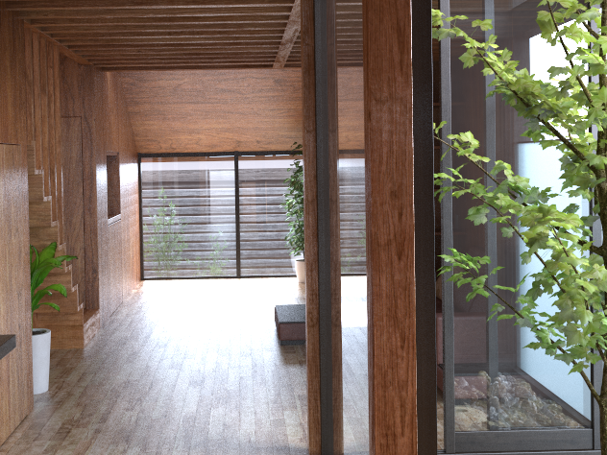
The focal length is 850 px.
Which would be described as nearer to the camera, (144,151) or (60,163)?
(60,163)

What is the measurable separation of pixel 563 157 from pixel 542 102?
44 centimetres

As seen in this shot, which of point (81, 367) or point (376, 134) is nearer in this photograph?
point (376, 134)

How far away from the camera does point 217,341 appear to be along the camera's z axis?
6.85 metres

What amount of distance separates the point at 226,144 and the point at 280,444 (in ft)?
20.4

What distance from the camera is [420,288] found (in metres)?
2.08

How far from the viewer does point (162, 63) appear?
7.28m

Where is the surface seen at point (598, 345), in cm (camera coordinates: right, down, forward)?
(104, 41, 311)

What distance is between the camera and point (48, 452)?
4266mm

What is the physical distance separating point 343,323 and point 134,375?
2815mm

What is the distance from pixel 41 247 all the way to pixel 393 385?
4.21 meters

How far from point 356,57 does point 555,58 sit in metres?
1.73

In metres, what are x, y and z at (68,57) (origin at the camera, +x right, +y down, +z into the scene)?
(-1.86, -1.35, 6.61)

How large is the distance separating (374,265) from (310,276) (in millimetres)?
2125

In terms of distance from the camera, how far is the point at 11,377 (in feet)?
14.9

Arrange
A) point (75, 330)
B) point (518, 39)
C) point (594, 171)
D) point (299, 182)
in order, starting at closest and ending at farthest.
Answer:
point (594, 171) < point (518, 39) < point (75, 330) < point (299, 182)

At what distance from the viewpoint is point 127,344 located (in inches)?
267

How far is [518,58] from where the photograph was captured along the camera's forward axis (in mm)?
4131

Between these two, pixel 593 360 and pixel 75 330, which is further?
pixel 75 330

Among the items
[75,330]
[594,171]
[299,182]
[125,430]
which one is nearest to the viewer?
[594,171]

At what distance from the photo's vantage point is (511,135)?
4.16 metres

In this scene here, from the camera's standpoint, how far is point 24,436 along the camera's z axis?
4.52m

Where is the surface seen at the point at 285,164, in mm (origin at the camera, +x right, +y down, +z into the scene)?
(-220, -773, 10422)
